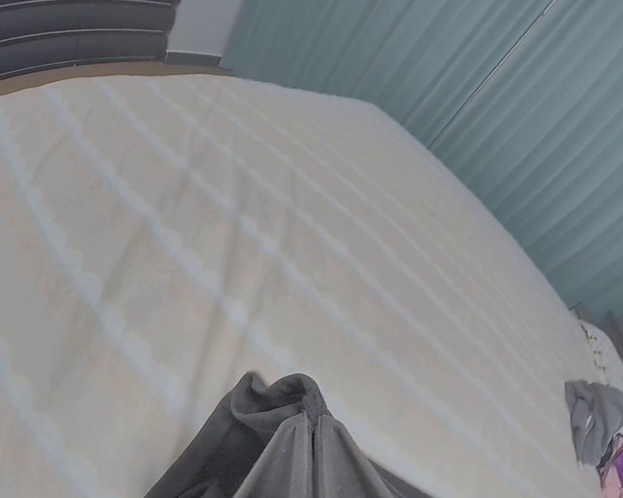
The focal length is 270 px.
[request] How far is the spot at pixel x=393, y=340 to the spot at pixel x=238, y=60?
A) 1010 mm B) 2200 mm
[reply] B) 2200 mm
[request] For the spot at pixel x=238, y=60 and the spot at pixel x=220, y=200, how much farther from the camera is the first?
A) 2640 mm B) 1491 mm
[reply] B) 1491 mm
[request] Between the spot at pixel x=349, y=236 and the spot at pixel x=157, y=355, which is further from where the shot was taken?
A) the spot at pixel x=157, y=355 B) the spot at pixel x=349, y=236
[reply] B) the spot at pixel x=349, y=236
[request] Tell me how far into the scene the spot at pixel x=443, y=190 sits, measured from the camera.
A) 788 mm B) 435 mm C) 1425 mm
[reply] A) 788 mm
